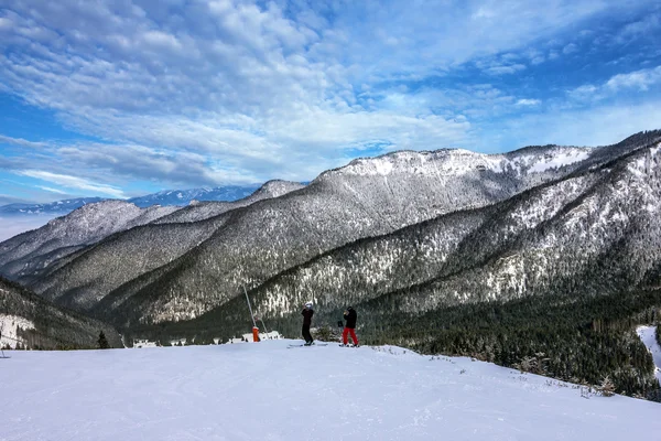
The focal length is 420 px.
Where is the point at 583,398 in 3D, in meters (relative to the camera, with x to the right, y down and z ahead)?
(8.47, 5.96, 13.92)

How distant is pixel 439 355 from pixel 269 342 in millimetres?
9749

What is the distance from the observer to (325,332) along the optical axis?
1203 inches

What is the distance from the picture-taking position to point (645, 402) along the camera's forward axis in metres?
13.9

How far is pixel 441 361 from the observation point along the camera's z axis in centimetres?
2067

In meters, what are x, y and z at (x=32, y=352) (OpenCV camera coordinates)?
(-14.09, 6.22, 19.64)

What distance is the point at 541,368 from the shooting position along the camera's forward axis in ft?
70.6

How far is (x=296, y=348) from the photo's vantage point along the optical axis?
21.2 m

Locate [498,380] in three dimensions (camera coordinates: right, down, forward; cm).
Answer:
(661, 631, 1636)

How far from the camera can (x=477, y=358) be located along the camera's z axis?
23.8 meters

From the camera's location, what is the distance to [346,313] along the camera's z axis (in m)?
23.5

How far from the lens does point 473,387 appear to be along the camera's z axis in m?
14.6

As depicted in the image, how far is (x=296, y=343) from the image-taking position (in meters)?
23.6

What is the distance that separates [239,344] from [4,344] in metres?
78.3
